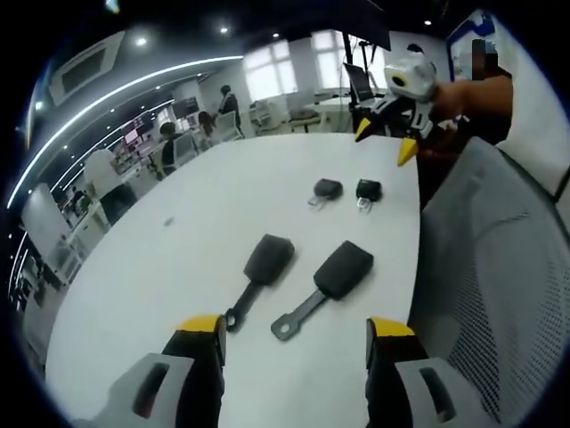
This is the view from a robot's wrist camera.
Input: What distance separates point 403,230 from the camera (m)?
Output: 0.289m
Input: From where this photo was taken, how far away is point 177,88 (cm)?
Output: 373.9cm
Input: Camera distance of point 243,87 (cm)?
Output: 400.5cm
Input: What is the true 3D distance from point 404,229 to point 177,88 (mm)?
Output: 6564mm
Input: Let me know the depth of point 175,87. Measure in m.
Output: 3.667m
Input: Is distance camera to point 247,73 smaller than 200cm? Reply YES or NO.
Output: NO
